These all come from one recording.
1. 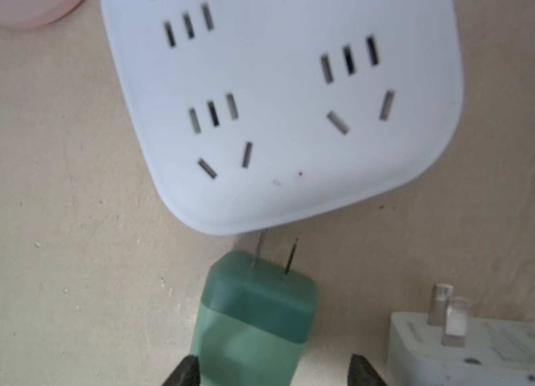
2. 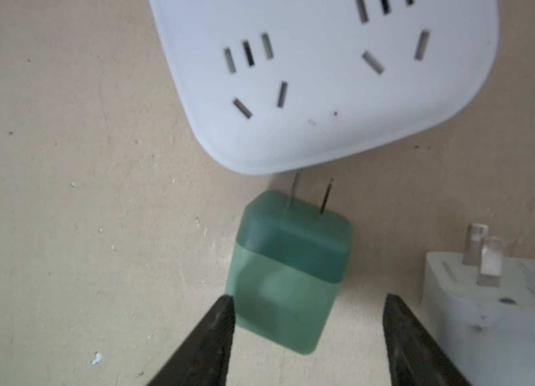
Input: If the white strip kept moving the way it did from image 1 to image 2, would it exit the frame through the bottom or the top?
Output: the top
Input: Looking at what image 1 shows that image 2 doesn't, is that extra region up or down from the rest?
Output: up
